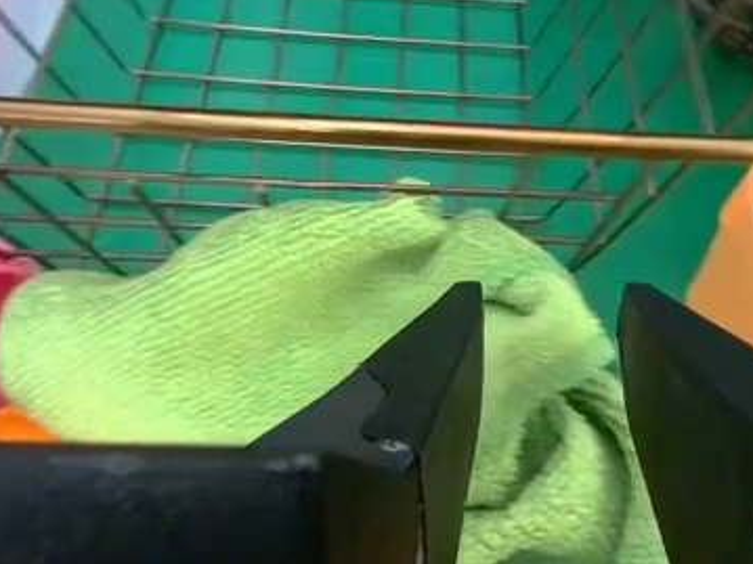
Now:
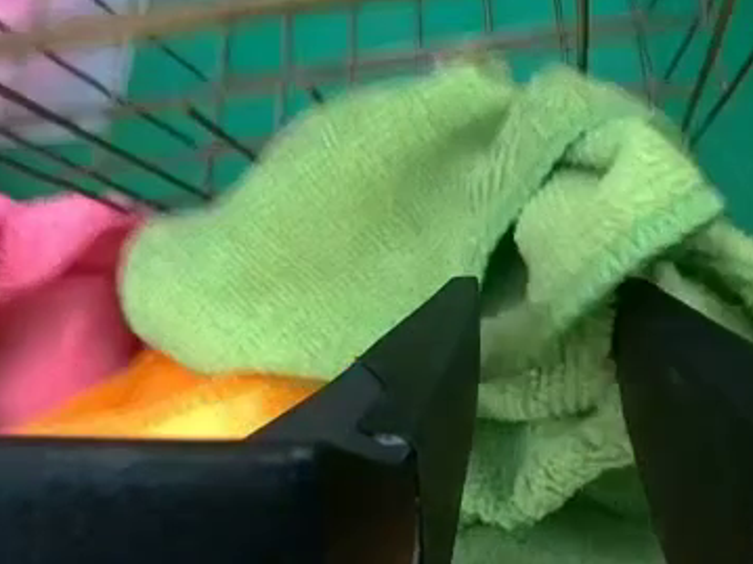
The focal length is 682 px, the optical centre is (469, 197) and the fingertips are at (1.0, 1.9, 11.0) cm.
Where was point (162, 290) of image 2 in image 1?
[50, 349]
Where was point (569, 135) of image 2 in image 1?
[500, 277]
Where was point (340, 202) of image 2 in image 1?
[267, 295]
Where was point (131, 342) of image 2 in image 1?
out of view
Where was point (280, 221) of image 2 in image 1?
[201, 302]
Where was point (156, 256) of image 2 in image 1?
[51, 315]
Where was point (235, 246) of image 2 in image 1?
[150, 318]
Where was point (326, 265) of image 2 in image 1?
[239, 351]
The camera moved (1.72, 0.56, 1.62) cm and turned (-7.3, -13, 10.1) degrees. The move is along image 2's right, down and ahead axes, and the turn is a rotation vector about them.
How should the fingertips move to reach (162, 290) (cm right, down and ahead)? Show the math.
In image 1: (50, 349)
Lens distortion: small
With the camera's turn undone = (50, 349) rotated by (7.3, 13, -10.1) degrees = (267, 299)
Disparity in x = 267 - 162 = 105 px
Pixels from centre = 267 - 469 = -202 px
Depth = (focal length × move right - pixels from centre × move ahead) / disparity = (682 × 1.72 - (-202) × 1.62) / 105 = (1173.04 - (-327.24)) / 105 = 1500.28 / 105 = 14.3 cm
Right of the camera = (x - centre x) × depth / focal length = (162 - 469) × 14.3 / 682 = -6.4 cm
Down from the camera = (y - centre y) × depth / focal length = (290 - 197) × 14.3 / 682 = 2.0 cm
Offset = (right, down, depth) - fingertips = (-6.4, 2.0, 14.3) - (1.0, 1.9, 11.0) = (-7.4, 0.1, 3.3) cm
Between the fingers? no
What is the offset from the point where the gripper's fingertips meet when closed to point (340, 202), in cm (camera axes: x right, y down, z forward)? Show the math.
In image 1: (267, 295)
Lens distortion: small
With the camera's turn undone = (267, 295) rotated by (7.3, 13, -10.1) degrees = (440, 224)
Disparity in x = 440 - 340 = 100 px
Pixels from centre = 440 - 469 = -29 px
Depth = (focal length × move right - pixels from centre × move ahead) / disparity = (682 × 1.72 - (-29) × 1.62) / 100 = (1173.04 - (-46.98)) / 100 = 1220.02 / 100 = 12.2 cm
Right of the camera = (x - centre x) × depth / focal length = (340 - 469) × 12.2 / 682 = -2.3 cm
Down from the camera = (y - centre y) × depth / focal length = (202 - 197) × 12.2 / 682 = 0.1 cm
Offset = (right, down, depth) - fingertips = (-2.3, 0.1, 12.2) - (1.0, 1.9, 11.0) = (-3.3, -1.8, 1.2) cm
Between the fingers? no
